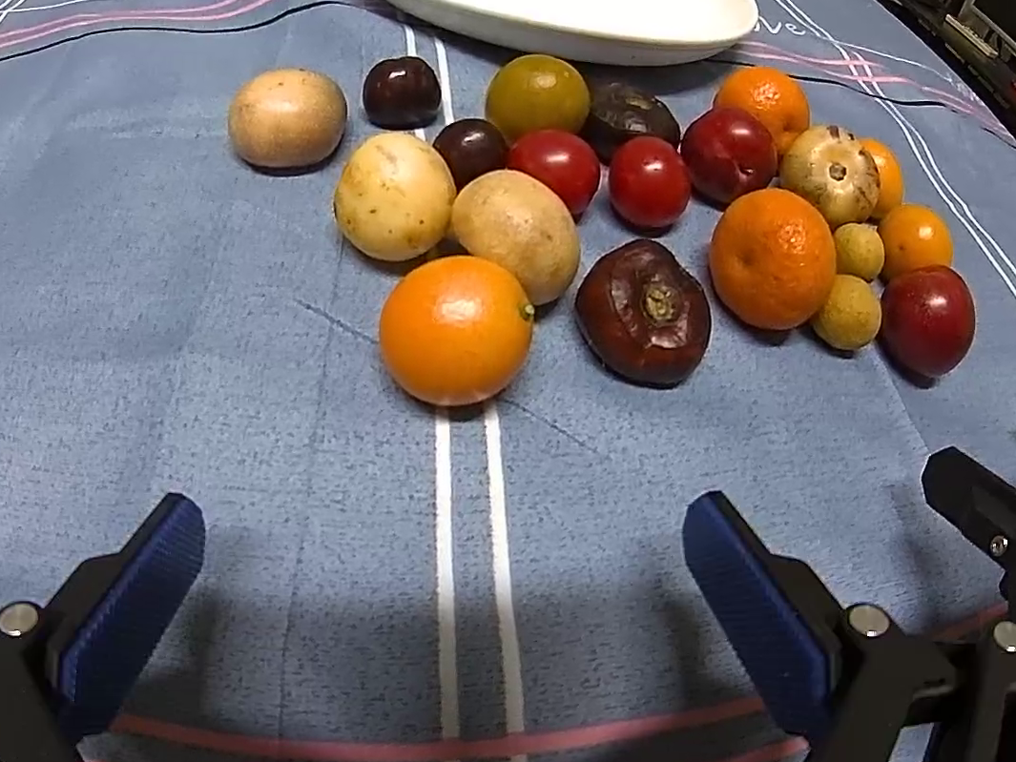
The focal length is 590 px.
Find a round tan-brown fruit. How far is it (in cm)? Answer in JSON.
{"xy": [513, 220], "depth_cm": 15.6}
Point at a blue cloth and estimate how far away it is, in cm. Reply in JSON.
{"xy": [31, 311], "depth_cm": 16.5}
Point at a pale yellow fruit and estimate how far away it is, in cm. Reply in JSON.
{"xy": [847, 323], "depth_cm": 16.1}
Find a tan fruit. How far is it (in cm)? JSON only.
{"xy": [825, 164], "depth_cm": 19.6}
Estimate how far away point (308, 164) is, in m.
0.209
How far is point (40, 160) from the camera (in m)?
0.210
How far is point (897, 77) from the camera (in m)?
0.303
